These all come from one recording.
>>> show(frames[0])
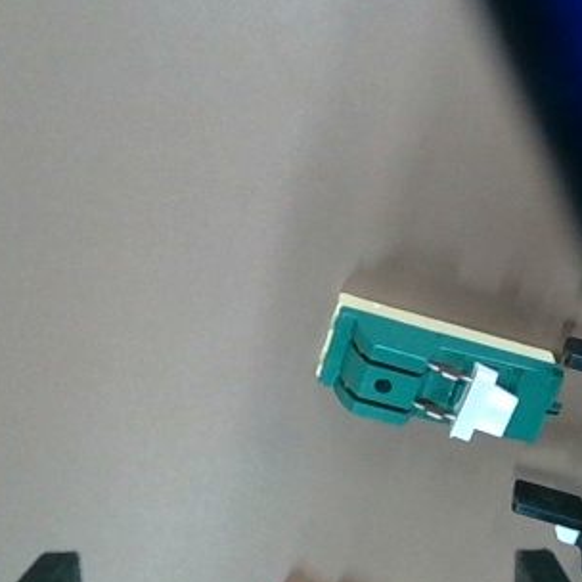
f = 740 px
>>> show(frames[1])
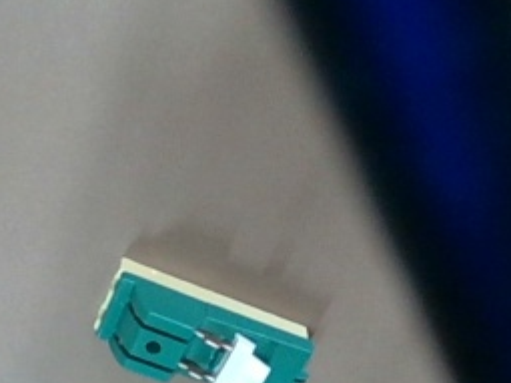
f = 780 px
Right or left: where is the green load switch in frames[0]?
right

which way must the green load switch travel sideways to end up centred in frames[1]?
right

